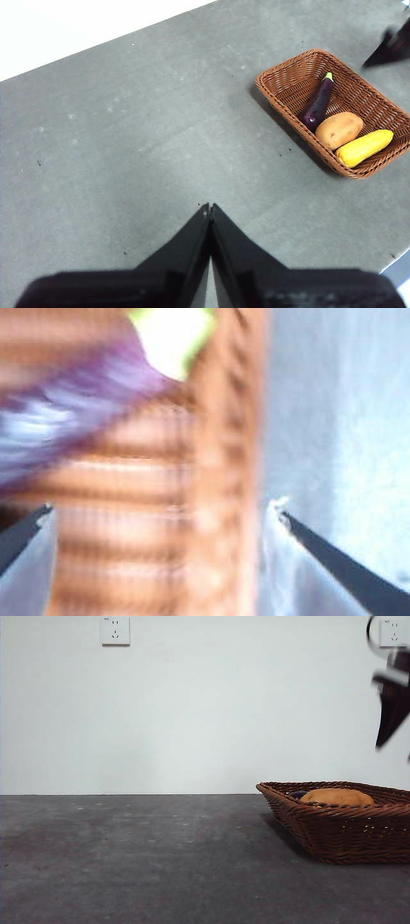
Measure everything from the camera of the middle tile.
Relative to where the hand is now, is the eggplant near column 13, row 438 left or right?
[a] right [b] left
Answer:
[b]
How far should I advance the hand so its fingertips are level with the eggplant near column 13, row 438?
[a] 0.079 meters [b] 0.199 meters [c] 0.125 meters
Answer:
[a]
